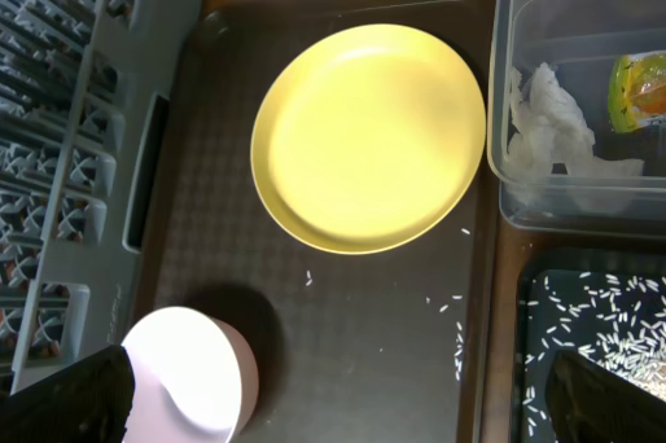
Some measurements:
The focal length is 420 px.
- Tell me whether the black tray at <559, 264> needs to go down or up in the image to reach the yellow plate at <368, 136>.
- up
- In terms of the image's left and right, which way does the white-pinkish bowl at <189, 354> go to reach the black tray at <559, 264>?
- right
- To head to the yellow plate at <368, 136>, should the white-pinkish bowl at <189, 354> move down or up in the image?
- up
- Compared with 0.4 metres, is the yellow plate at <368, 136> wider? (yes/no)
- no
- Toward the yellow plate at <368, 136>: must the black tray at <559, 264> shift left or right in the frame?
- left
